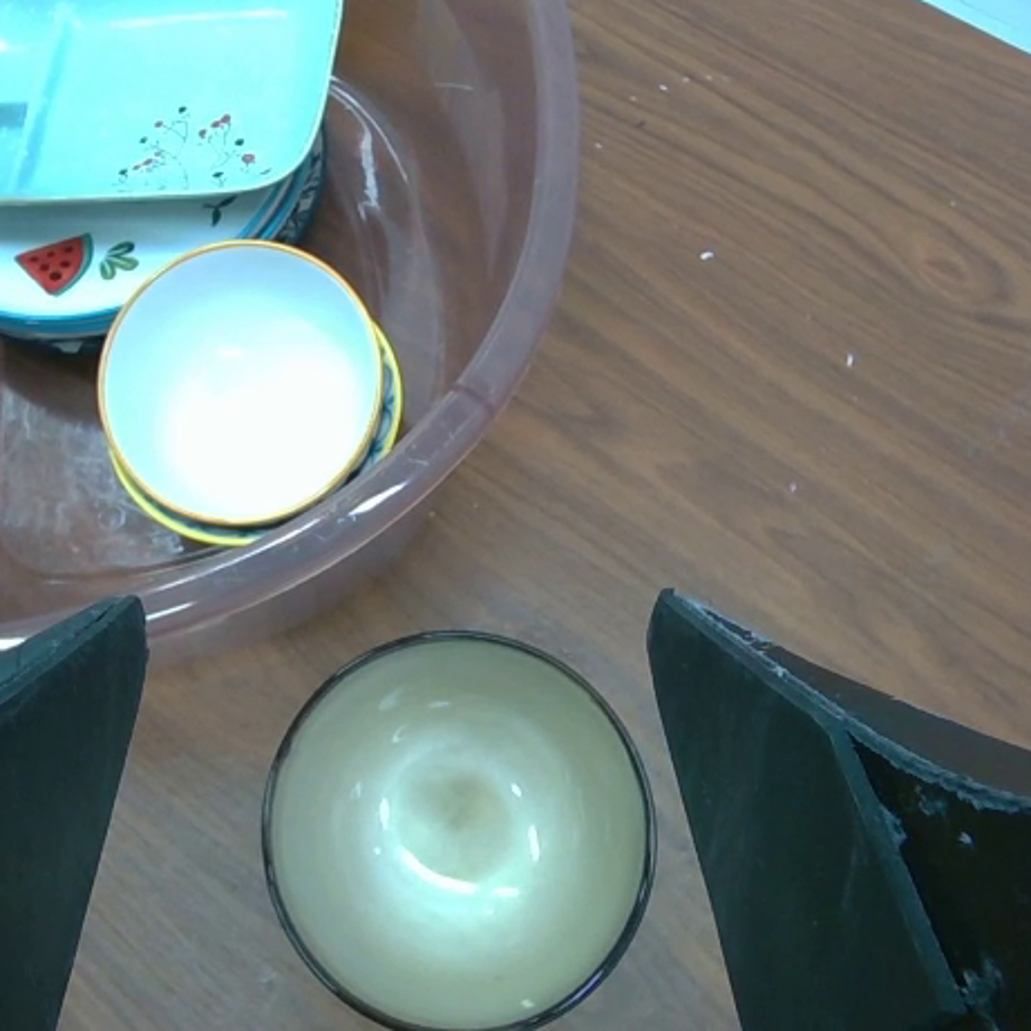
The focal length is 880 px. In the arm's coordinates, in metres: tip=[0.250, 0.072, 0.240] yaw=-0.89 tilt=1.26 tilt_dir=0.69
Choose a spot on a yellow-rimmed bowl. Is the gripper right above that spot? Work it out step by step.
Yellow-rimmed bowl: pixel (242, 372)
Going straight down, the gripper lands at: (417, 751)
Offset right in the picture ≈ -0.068 m
Offset up in the picture ≈ 0.143 m
Picture right, in the arm's axes = (cos(yaw), sin(yaw)) = (cos(-0.89), sin(-0.89)) = (0.629, -0.777)
Picture up, in the arm's axes = (-sin(yaw), cos(yaw)) = (0.777, 0.629)
Move = offset right × picture right + offset up × picture up = -0.068 × (0.629, -0.777) + 0.143 × (0.777, 0.629) = (0.068, 0.143) m
New position = tip + move = (0.250, 0.072) + (0.068, 0.143) = (0.318, 0.215) m
Distance to move = √(0.068² + 0.143²) = 0.158 m
Lined up (within 0.02 m)? 0.158 ≥ 0.02, so no
